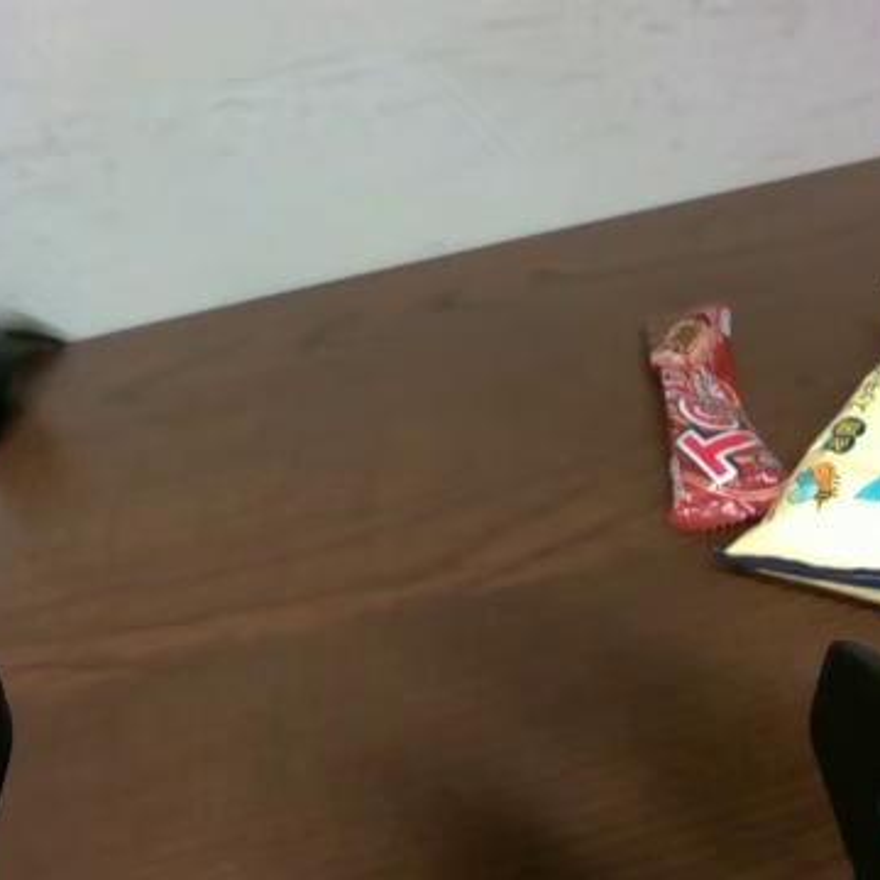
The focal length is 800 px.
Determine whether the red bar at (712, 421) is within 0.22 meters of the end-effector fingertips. no
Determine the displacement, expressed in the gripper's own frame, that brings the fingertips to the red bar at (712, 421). 0.139 meters to the right, 0.069 meters down and 0.252 meters forward
